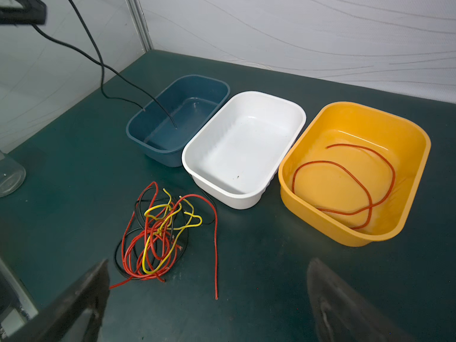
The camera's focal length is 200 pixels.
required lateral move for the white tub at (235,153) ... Right.
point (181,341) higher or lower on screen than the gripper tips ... Lower.
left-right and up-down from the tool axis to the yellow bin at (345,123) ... Right: 284 millimetres; down: 39 millimetres.
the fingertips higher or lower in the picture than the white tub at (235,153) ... Lower.
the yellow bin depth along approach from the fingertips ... 329 millimetres.
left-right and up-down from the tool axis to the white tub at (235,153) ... Right: 63 millimetres; down: 101 millimetres.
